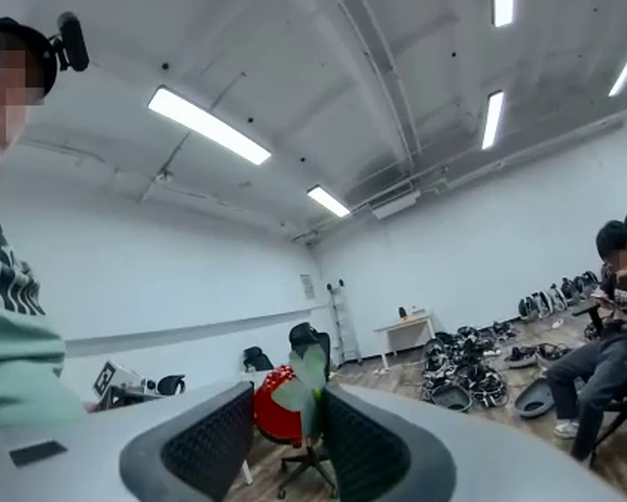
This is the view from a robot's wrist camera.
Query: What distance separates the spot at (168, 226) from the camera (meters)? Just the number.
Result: 2.481
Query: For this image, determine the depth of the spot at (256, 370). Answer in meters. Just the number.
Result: 2.706
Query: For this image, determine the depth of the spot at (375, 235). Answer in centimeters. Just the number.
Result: 482.6
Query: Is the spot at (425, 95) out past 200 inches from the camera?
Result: nope
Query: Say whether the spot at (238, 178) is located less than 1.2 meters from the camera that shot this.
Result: nope
